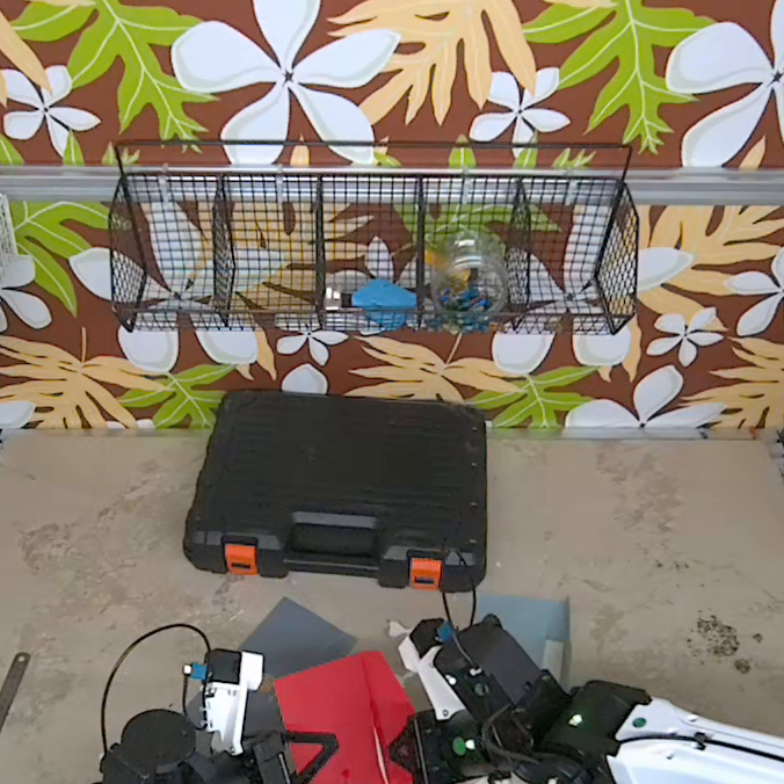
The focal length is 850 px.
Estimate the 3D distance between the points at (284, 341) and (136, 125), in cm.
32.9
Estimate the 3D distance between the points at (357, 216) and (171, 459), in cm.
43.9
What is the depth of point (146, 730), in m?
0.66
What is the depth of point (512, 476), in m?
1.19
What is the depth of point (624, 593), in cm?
107.2
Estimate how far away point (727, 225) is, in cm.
101.2
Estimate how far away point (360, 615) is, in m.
1.04
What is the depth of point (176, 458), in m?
1.21
